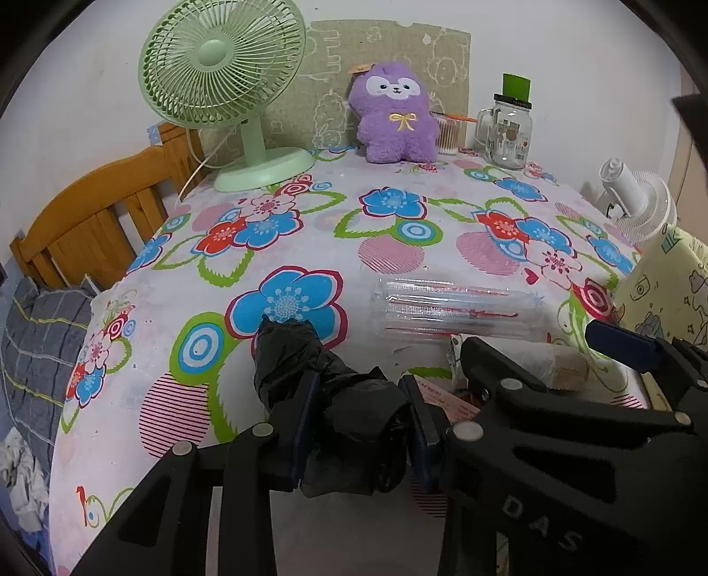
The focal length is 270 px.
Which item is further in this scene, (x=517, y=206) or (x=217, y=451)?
(x=517, y=206)

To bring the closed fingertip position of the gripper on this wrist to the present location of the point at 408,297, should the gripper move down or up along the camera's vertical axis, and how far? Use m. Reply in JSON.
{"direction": "up", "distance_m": 0.043}

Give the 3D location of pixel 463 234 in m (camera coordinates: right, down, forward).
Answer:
(0.100, -0.070, 0.235)

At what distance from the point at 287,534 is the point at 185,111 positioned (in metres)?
0.407

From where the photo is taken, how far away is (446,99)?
41.1 centimetres

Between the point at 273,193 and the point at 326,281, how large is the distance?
202 mm

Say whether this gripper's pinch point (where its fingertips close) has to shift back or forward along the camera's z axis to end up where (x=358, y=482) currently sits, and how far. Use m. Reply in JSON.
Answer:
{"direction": "back", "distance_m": 0.055}

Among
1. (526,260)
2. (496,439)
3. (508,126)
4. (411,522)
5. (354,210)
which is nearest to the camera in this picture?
(496,439)

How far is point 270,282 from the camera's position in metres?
0.200

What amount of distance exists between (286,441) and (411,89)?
1.610ft

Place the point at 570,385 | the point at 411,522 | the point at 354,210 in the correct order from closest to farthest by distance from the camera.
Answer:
the point at 411,522 < the point at 570,385 < the point at 354,210

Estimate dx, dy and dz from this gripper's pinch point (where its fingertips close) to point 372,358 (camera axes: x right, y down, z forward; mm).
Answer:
(9, -7, 21)

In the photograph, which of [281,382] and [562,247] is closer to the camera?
[281,382]

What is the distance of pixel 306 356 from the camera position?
4.62 inches

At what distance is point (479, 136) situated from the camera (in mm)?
401

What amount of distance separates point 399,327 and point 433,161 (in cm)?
34.9

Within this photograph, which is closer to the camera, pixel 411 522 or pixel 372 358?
pixel 411 522

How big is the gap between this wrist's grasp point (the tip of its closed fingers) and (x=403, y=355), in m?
0.035

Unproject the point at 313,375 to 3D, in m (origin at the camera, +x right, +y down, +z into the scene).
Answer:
(-0.016, 0.025, 0.101)

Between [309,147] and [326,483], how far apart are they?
0.558 meters

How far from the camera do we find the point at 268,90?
0.240 m

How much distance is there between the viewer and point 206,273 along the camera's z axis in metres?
0.214

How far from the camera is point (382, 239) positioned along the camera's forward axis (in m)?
0.231

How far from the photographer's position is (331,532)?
0.089 metres

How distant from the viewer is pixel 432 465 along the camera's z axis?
0.205 ft

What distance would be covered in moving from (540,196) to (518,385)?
38.4 centimetres

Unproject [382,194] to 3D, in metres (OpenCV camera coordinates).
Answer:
(0.030, -0.133, 0.296)
